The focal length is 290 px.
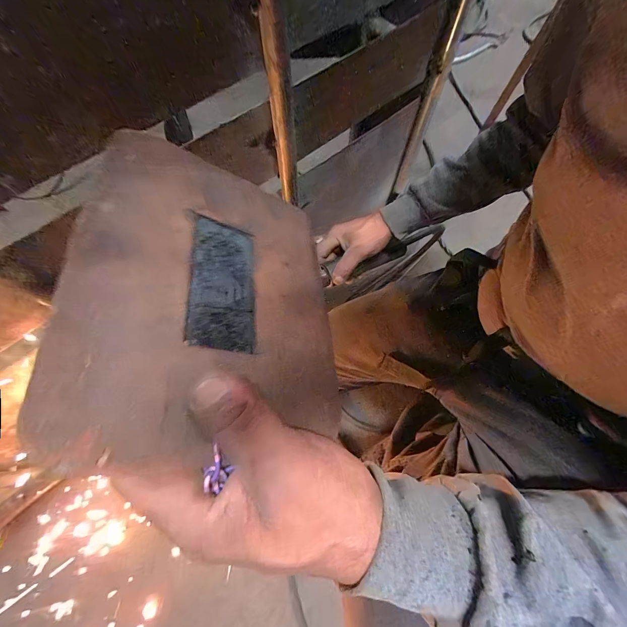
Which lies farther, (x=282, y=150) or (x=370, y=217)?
(x=370, y=217)

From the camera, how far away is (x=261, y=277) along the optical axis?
20.7 cm

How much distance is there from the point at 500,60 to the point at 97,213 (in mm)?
1664

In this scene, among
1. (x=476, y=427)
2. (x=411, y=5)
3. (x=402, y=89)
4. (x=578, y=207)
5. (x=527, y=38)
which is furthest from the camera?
(x=527, y=38)

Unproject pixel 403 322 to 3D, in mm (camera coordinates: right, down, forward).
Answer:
(141, 14, 454)

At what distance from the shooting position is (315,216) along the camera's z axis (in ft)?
1.84

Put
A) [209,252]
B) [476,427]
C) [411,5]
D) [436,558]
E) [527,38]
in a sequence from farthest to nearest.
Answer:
[527,38] → [411,5] → [476,427] → [209,252] → [436,558]

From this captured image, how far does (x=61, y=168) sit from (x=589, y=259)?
42.4cm

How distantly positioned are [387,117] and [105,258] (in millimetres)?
537

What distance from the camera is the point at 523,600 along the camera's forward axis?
130 mm

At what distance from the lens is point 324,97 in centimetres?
38.0

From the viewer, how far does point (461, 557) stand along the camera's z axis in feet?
0.46

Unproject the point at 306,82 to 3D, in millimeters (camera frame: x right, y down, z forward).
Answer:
(-8, -278, 349)

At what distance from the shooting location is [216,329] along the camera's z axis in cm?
17.0

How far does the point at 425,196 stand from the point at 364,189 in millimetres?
214

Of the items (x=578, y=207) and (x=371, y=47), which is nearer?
(x=578, y=207)

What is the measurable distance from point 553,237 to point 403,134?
0.44 m

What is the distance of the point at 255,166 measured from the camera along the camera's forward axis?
383 mm

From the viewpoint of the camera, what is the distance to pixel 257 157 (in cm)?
37.2

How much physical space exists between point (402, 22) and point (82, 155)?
1.386 feet

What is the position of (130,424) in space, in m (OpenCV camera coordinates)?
(-0.076, 0.046, 0.120)

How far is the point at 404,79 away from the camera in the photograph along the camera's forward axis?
472 millimetres

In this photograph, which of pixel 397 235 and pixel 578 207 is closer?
pixel 578 207
